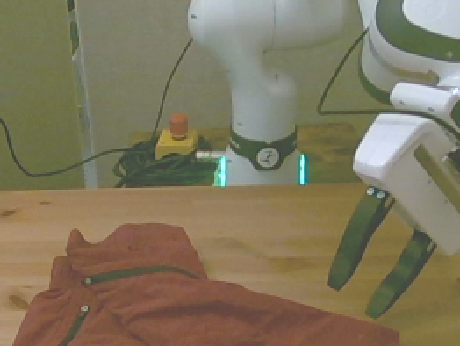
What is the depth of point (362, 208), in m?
0.65
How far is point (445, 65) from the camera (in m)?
0.66
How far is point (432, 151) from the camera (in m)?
0.64
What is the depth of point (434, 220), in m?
0.68
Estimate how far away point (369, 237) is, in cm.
64.3
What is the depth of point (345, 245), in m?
0.66
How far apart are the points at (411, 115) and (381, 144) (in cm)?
3.9
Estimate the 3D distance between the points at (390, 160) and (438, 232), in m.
0.14
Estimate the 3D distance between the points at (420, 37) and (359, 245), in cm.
20.6
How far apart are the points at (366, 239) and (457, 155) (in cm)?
12.3
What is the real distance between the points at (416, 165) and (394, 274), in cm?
13.1
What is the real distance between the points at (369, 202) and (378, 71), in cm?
17.4
